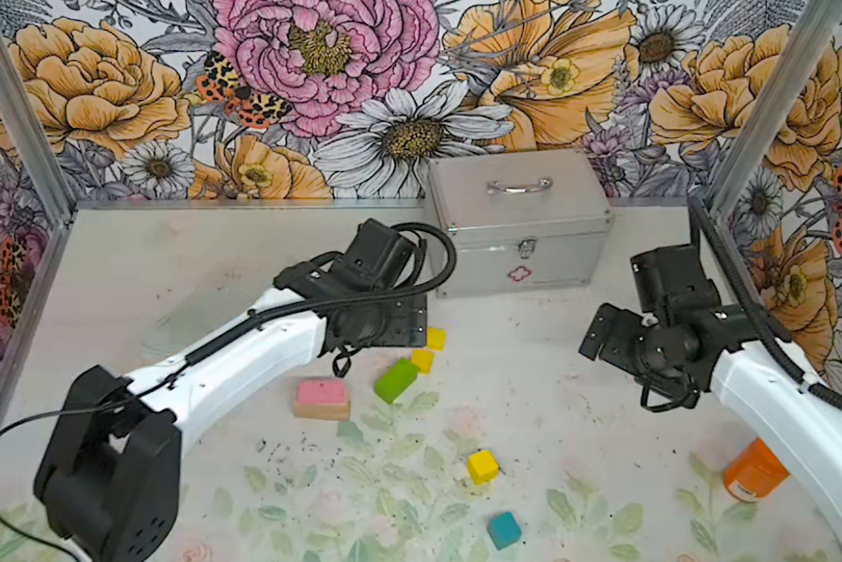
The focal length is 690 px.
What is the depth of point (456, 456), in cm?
93.7
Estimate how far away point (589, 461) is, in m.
0.933
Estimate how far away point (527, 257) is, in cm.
104.2
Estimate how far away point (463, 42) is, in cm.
103.5
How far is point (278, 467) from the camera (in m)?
0.923
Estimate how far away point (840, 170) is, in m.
0.975
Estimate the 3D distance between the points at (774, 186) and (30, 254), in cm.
124.5
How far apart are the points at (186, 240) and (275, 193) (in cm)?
18.7
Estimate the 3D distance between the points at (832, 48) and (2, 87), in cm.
122.3
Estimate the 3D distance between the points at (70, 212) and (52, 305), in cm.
21.3
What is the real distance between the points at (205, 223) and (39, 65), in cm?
36.2
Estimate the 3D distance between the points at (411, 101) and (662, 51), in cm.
38.6
